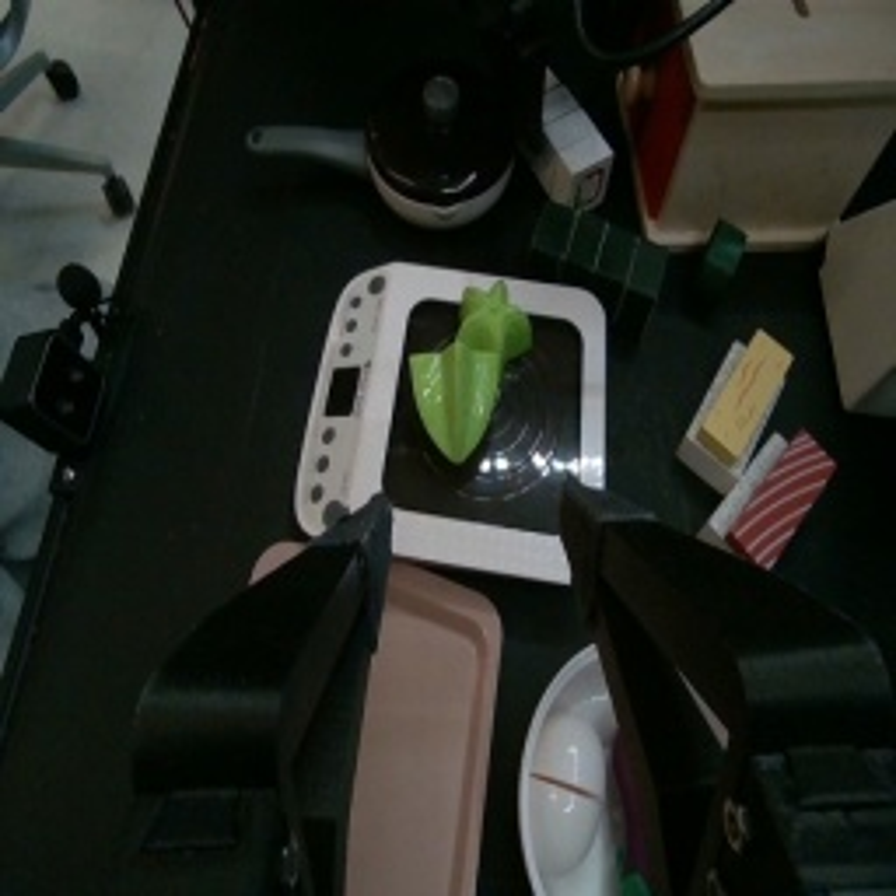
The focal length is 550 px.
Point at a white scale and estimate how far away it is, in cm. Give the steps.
Location: (491, 516)
Edge pixels: (317, 395), (604, 441)
Size in the image = √((604 - 317)² + (441 - 395)²) = 291 px
Real size ≈ 18.2 cm
Distance from the camera = focal length · real size / size in the image = 550 · 18.2 / 291 = 34.4 cm
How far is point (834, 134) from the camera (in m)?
0.356
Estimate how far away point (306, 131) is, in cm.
43.0
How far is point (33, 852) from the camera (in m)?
0.279
